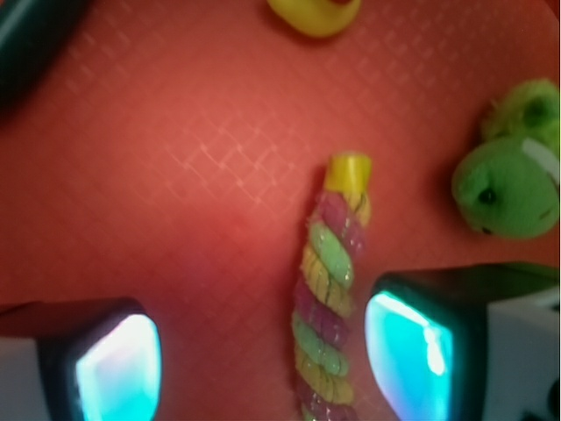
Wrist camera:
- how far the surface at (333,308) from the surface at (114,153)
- 83 mm
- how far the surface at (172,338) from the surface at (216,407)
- 29 mm
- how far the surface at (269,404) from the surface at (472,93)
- 140 mm
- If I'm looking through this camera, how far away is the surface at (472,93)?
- 107 mm
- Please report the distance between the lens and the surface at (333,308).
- 86 mm
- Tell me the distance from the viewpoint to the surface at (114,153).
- 89 mm
